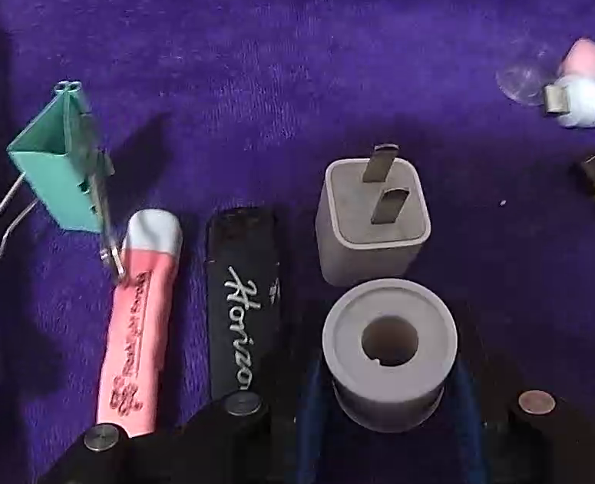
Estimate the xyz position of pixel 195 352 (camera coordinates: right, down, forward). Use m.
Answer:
(-0.029, 0.031, 0.129)

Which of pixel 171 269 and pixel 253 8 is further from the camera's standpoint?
pixel 253 8

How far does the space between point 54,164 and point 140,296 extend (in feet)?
0.134

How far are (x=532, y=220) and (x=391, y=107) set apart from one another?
6.8 cm

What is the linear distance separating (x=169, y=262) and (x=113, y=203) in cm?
3.6

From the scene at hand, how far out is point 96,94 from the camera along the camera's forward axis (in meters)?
0.165

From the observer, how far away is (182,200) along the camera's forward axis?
0.149 m

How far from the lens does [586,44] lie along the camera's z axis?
0.597ft

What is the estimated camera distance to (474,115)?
0.175 metres

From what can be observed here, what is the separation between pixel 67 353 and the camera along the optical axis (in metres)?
0.125

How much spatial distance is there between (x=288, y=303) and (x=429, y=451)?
0.058 m

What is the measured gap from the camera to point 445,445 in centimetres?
12.0

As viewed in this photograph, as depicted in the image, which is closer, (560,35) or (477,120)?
(477,120)

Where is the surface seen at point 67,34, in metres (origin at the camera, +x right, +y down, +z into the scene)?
(-0.097, -0.079, 0.161)

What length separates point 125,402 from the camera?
109 millimetres

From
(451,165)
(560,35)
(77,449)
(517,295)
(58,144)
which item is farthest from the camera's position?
(560,35)

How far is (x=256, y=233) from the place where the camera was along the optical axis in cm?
13.4

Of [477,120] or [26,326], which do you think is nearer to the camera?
[26,326]

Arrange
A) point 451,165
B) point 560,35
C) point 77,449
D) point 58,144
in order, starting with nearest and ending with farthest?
point 77,449, point 58,144, point 451,165, point 560,35

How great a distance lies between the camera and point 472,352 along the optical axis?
0.302 feet

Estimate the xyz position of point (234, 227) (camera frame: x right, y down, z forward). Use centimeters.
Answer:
(-1.8, -0.4, 13.3)

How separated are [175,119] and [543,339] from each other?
14.7 centimetres
